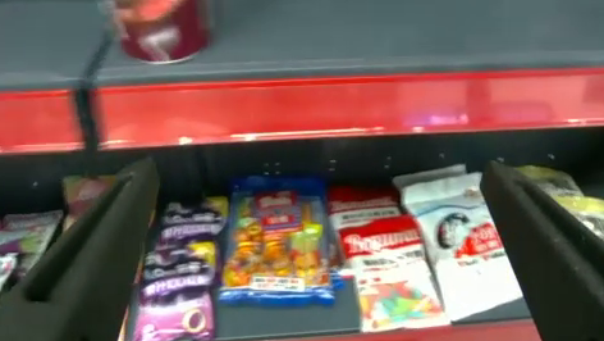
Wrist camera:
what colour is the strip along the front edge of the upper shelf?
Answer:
the strip is red.
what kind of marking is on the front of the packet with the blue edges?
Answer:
pictures of orange and yellow sweets
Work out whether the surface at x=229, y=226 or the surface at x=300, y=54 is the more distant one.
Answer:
That's the surface at x=229, y=226.
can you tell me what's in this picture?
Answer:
a gripper is reaching towards a dark shelf lined with colourful bags of sweets or snacks, with part of a container on the shelf above.
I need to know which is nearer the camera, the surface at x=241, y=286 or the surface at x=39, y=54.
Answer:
Going with the surface at x=39, y=54.
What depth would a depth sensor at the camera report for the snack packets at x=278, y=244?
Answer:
About 0.64 m.
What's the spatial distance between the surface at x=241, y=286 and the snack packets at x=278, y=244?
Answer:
Looks like 0.09 m.
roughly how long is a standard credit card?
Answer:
a standard credit card is about 8.6 cm long.
